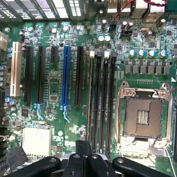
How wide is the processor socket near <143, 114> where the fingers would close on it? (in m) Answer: Around 0.078 m.
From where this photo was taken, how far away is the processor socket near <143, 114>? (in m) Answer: Around 0.211 m.
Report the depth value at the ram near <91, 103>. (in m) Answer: Around 0.222 m.
